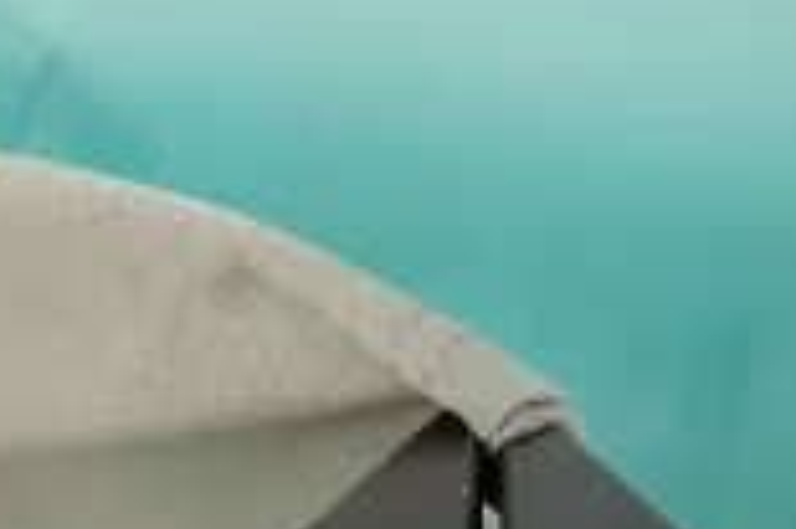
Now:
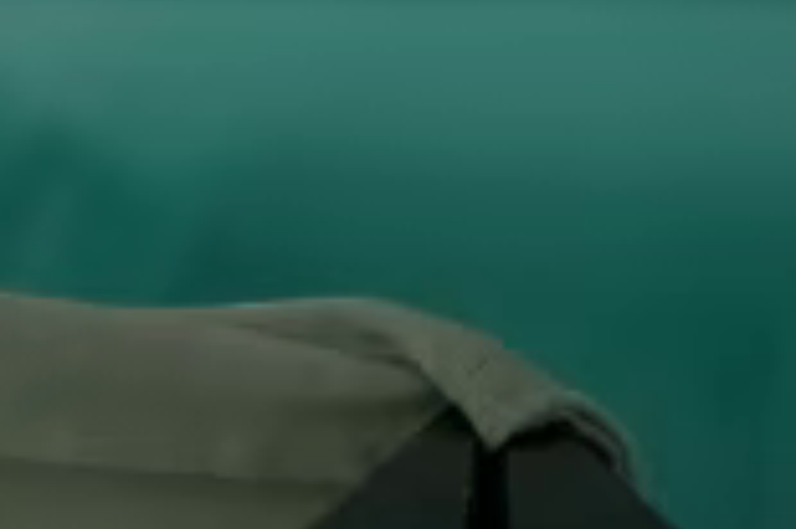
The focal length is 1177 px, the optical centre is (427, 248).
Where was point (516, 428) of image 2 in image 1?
on the gripper
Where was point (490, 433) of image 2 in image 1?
on the gripper
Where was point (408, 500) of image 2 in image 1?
on the gripper
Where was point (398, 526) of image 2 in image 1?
on the gripper
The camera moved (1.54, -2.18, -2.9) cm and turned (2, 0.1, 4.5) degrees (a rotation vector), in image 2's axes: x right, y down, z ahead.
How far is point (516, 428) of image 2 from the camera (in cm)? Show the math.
Same point in image 1: it moves with the camera, so can't triangulate
Depth by eye ≈ 14.9 cm
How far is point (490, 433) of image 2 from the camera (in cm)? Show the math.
Same point in image 1: it moves with the camera, so can't triangulate
Depth by eye ≈ 14.8 cm
